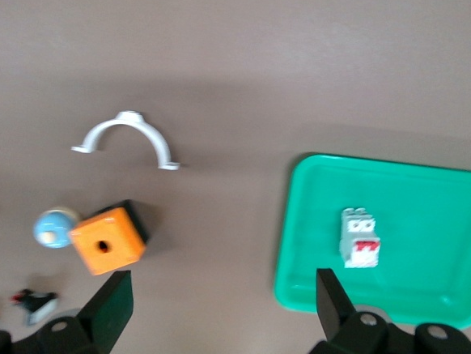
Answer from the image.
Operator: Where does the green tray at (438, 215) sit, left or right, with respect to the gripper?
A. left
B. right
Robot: B
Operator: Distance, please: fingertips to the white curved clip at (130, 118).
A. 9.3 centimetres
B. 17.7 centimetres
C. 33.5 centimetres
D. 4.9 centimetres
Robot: C
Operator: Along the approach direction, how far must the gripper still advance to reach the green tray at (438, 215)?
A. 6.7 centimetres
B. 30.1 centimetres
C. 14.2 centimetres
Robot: B
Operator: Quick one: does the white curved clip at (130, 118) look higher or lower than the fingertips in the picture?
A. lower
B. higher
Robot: B
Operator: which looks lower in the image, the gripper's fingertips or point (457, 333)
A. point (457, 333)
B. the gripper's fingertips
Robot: A
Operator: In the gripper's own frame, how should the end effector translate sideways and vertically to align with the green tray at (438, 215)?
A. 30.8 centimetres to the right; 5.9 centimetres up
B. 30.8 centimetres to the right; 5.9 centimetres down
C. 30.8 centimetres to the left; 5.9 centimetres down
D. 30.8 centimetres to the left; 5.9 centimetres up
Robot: B
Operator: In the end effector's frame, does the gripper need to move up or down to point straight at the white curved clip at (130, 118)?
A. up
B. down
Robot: A
